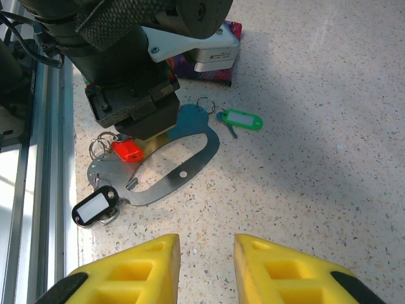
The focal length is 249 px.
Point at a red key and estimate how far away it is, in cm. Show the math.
Location: (127, 151)
Edges: (118, 141), (137, 161)
Apparent size = sqrt((137 - 118)**2 + (161 - 141)**2) = 28 px
Actual size ~ 3.0 cm
Depth = focal length * actual size / apparent size = 249 * 3.0 / 28 = 26.7 cm
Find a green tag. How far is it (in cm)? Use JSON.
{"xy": [239, 120], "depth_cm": 28.5}
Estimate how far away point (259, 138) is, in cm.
28.0
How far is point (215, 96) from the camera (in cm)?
31.8
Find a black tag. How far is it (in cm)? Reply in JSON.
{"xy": [96, 205], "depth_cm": 22.3}
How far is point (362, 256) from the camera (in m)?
0.209
